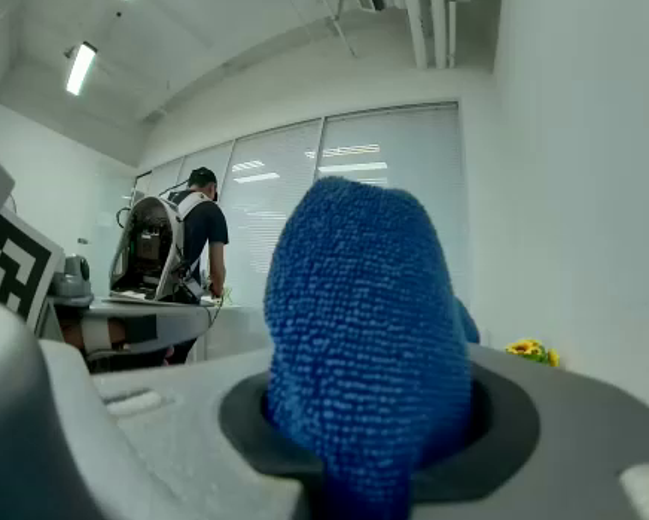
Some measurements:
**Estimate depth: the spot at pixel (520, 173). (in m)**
0.773 meters.

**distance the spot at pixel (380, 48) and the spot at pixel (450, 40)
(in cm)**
71.7 centimeters.

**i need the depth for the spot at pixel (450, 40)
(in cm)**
93.4 centimeters.

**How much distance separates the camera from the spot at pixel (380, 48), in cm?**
142.1 centimeters.

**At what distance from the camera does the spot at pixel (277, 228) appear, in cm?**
171.6 centimeters.

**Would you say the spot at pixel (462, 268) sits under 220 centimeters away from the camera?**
Yep.

